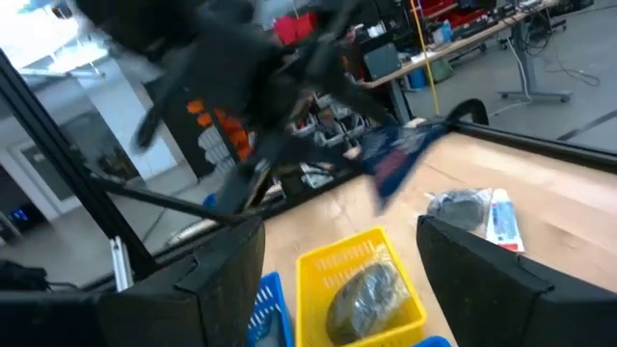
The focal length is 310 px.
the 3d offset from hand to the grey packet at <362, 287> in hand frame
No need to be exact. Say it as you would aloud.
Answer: Forty-three millimetres to the right, then one hundred sixty-five millimetres down, then one hundred sixty-four millimetres forward
